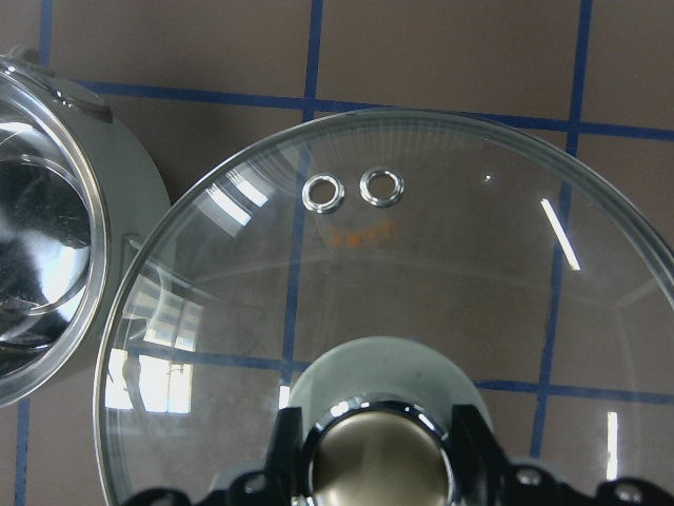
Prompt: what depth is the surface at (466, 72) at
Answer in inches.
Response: 16.9 inches

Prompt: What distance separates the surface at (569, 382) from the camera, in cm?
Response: 44.5 centimeters

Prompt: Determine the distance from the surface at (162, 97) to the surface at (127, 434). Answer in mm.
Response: 317 millimeters

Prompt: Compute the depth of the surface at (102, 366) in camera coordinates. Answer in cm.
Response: 21.2 centimeters

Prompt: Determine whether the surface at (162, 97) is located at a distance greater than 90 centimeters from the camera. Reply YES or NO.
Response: NO

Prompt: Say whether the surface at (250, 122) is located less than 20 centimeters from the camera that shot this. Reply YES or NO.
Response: NO

